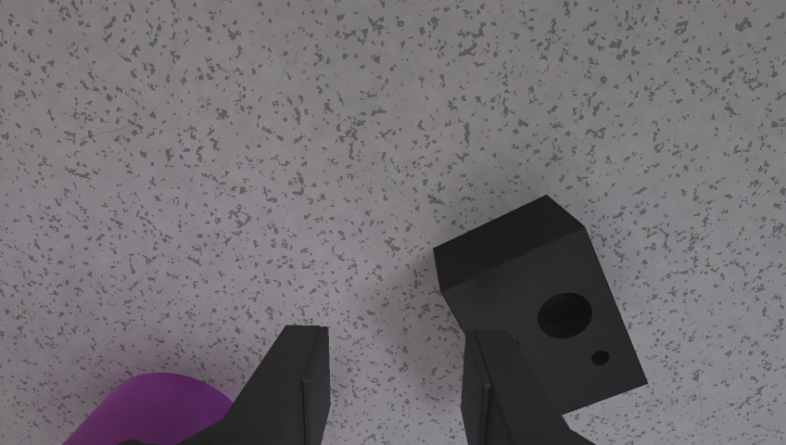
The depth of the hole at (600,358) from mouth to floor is 0.5 cm.
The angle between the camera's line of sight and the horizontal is 70 deg.
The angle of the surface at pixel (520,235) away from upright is 0 deg.
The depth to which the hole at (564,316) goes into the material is 1.3 cm.
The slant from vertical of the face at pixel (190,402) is 0 deg.
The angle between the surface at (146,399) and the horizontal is 90 deg.
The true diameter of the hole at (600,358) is 0.6 cm.
